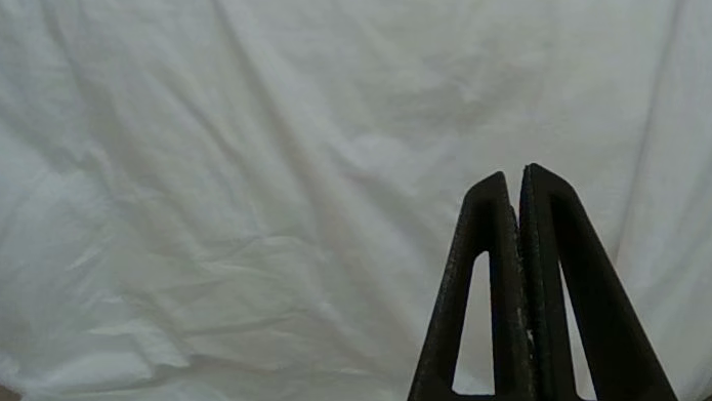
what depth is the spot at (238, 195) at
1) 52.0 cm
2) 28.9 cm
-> 1
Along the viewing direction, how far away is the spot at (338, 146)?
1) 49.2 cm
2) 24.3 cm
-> 1
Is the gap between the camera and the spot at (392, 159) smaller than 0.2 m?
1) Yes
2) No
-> 2
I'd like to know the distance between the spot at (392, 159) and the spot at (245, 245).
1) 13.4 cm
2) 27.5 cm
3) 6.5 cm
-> 1
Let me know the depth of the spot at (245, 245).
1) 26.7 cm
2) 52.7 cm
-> 2
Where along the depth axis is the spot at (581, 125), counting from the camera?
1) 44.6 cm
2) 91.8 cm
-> 1
